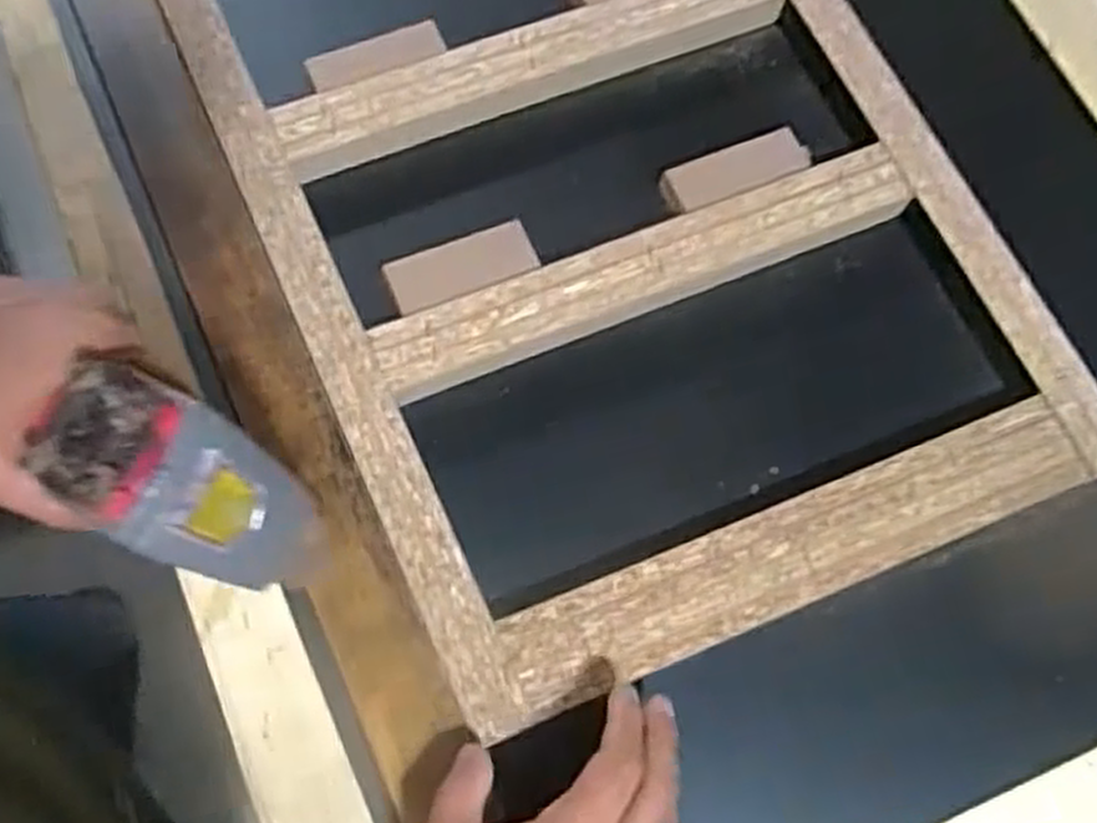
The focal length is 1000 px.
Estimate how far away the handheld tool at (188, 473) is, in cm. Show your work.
Edge pixels: (54, 396), (305, 572)
True size across the view ≈ 10.5 cm
Size in pixels = sqrt((305 - 54)^2 + (572 - 396)^2) = 307 px
Depth = focal length * true size / size in pixels = 1000 * 10.5 / 307 = 34.2 cm
